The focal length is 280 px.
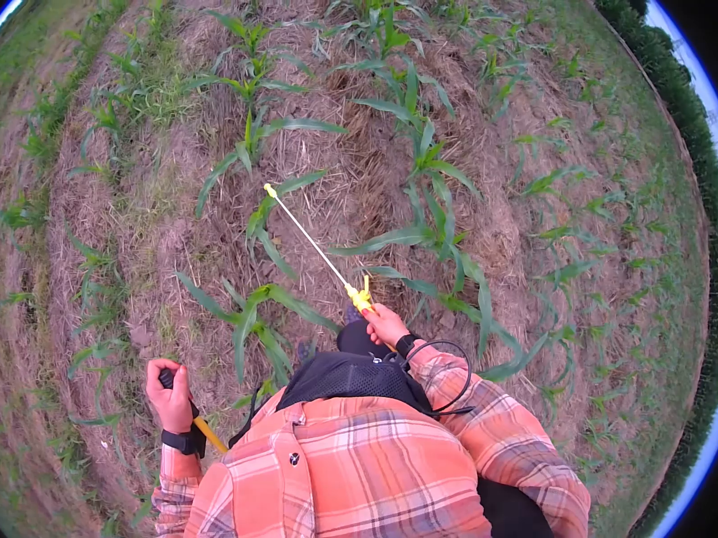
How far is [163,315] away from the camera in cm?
91.1

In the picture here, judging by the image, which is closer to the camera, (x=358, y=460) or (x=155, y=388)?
(x=358, y=460)

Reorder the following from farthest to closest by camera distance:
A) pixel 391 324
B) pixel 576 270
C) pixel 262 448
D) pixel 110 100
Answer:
pixel 576 270, pixel 110 100, pixel 391 324, pixel 262 448

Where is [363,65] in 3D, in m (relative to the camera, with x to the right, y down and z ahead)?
(0.041, -0.819, 0.889)

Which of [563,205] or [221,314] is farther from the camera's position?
[563,205]

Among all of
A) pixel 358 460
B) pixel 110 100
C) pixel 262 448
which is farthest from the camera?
pixel 110 100

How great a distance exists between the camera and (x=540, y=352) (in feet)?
4.61

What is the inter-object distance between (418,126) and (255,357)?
1104 millimetres

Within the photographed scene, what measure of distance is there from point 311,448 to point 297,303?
2.136 feet

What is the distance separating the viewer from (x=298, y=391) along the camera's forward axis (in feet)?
1.22

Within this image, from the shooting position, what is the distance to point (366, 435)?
219mm

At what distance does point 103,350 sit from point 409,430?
4.112 feet

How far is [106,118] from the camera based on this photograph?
697 mm

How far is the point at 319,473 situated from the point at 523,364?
102.4 cm

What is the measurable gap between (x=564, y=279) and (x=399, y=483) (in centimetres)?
142.2

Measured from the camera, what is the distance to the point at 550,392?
114.3cm

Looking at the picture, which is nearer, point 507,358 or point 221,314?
point 221,314

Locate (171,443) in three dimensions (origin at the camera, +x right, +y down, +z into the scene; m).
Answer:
(-0.257, 0.247, 0.262)

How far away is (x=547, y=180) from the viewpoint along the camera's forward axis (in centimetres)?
119.5

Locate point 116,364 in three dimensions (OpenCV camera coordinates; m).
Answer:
(-1.155, 0.462, 0.877)

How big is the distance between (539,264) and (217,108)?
78.12 inches

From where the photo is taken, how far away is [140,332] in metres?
0.91

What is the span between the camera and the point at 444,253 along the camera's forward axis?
87.5cm
